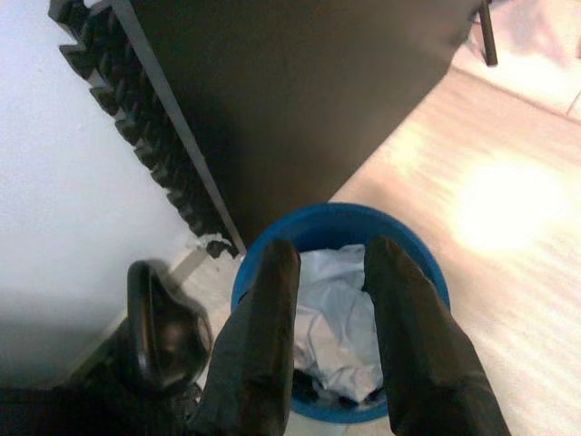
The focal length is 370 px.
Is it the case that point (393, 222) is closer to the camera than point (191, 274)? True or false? True
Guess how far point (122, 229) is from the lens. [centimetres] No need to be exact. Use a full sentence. Seen from the camera, point (122, 229) lies at a depth of 60 cm.
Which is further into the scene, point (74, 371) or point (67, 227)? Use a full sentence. Between point (74, 371) and point (67, 227), the more distant from the lens is point (74, 371).
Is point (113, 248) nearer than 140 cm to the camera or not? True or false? True
